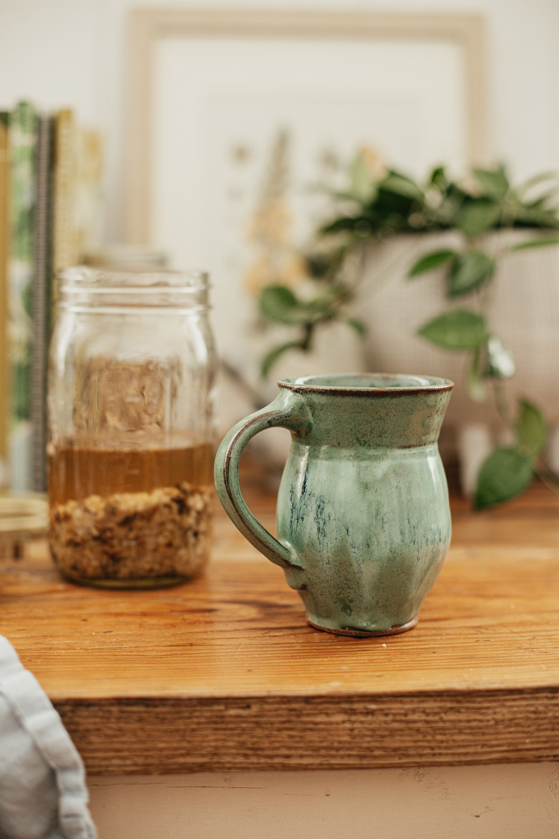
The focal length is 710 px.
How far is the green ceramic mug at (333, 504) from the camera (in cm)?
40.6
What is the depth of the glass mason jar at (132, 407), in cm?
52.0
